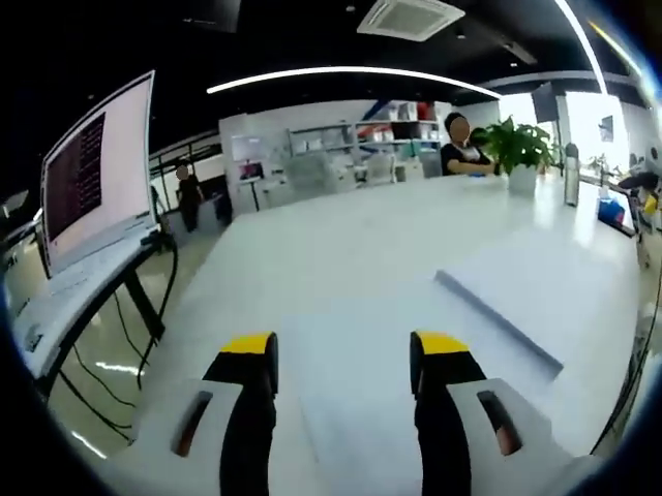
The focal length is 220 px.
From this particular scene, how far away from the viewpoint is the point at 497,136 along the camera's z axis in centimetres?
62.5

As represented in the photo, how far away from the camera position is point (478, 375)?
0.060 meters

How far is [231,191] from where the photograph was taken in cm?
440.7

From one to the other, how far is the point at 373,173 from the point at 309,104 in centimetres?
296.5

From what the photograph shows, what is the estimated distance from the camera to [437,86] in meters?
4.383

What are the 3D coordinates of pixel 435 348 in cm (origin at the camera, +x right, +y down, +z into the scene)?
(4.1, 4.7, 8.2)

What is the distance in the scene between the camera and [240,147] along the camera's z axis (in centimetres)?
249.3

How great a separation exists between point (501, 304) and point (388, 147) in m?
5.588

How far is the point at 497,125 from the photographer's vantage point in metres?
0.618

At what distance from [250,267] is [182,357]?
0.253 metres

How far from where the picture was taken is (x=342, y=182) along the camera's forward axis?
2.739 meters

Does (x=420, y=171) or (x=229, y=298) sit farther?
(x=420, y=171)

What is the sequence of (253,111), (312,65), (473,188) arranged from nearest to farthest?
(473,188) → (312,65) → (253,111)

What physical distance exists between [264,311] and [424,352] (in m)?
0.252

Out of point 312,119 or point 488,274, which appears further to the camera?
point 312,119

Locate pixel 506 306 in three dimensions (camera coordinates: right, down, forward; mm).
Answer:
(191, 74, 192)

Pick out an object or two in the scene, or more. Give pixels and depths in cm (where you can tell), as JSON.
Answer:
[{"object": "white table", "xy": [341, 258], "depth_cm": 40.5}, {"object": "bottle", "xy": [572, 174]}, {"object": "monitor", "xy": [95, 171]}, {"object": "potted plant", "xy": [517, 150], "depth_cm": 57.5}]

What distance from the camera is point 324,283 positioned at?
0.332m
